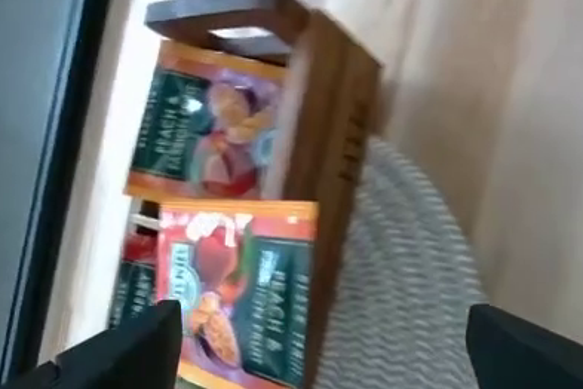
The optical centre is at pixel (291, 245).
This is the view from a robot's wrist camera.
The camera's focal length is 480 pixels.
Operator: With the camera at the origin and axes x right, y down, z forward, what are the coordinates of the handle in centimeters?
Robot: (-0.9, -7.4, 15.0)
